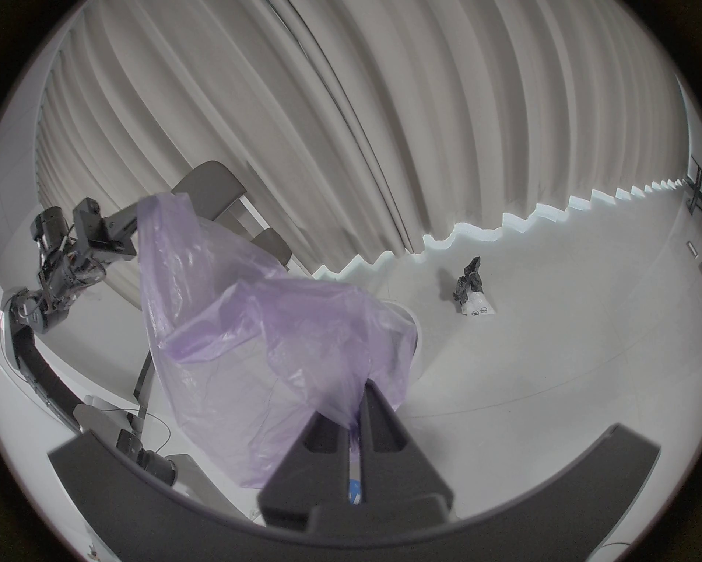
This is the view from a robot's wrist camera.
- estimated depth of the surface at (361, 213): 802 mm
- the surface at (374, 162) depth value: 575 mm
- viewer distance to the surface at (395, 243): 834 mm
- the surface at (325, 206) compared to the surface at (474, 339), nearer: the surface at (474, 339)
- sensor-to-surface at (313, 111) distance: 523 mm
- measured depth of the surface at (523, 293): 526 mm
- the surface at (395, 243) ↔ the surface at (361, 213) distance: 200 mm
